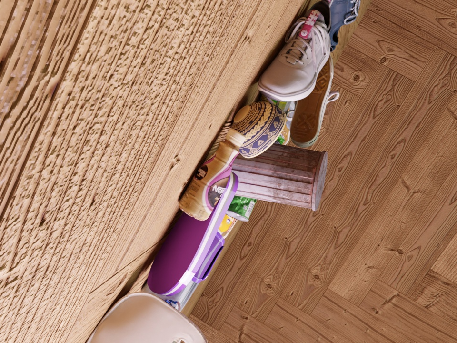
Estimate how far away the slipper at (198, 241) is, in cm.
83.6
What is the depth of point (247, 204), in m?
0.979
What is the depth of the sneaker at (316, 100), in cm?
97.5
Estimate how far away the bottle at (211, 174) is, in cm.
76.5
